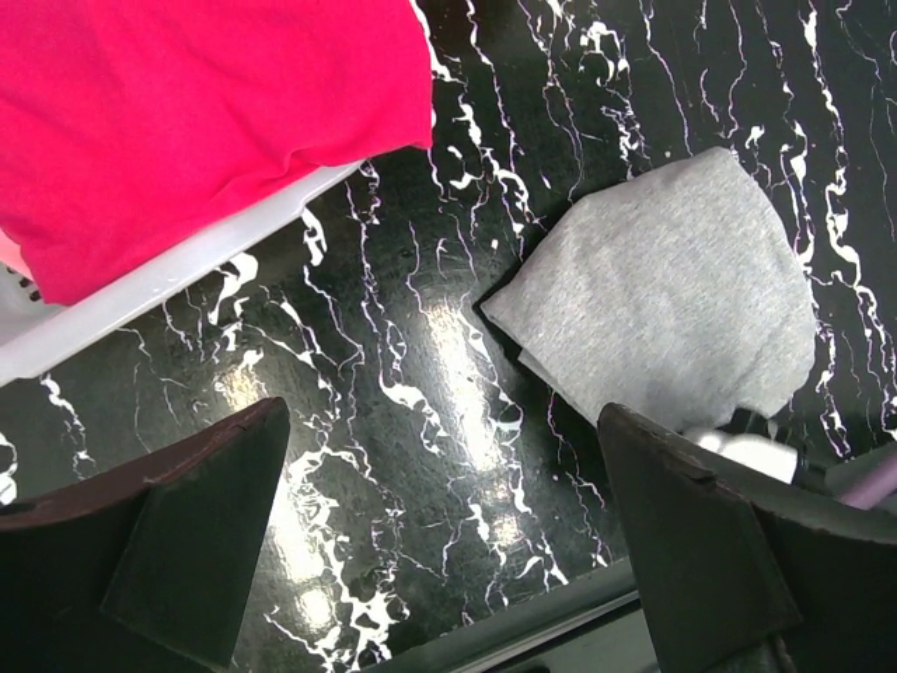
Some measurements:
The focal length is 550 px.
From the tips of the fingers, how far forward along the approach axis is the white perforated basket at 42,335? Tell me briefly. 6.7 cm along the approach axis.
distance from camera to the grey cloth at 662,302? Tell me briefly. 36.0 cm.
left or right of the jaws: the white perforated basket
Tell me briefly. Looks like left.
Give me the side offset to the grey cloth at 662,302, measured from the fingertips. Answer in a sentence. It's 14.0 cm right.
